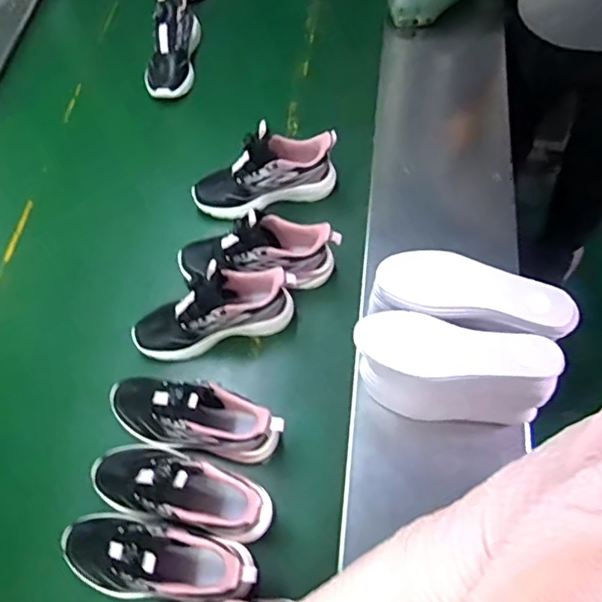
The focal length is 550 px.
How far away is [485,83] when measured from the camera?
115.1 centimetres

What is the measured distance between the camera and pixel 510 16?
1105 millimetres

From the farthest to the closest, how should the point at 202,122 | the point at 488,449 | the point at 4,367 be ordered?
the point at 202,122
the point at 4,367
the point at 488,449

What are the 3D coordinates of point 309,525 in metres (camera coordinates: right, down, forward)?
(0.011, 0.293, 0.713)

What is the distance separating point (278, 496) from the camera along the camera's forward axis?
747 millimetres

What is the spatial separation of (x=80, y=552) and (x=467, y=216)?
3.578 feet

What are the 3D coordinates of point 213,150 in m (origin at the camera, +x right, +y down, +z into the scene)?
(-0.160, -0.274, 1.020)

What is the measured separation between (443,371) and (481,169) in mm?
760

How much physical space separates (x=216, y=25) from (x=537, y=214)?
94.7 centimetres

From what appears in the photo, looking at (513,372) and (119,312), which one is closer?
(513,372)

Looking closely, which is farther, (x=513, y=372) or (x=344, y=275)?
(x=344, y=275)

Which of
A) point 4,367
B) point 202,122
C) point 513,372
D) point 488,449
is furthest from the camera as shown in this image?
point 202,122

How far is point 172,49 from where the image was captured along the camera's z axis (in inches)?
42.97

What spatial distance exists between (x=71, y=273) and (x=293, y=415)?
18.11 inches

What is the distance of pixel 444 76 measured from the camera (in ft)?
3.860

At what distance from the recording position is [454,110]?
1211mm

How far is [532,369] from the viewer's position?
644 mm

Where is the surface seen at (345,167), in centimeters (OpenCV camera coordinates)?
(7.6, -22.9, 97.0)

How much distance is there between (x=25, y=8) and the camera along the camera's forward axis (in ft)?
4.055

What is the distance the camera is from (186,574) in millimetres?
679

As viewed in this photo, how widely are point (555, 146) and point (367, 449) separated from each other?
986mm

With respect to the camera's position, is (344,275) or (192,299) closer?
(192,299)

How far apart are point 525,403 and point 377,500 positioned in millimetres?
220
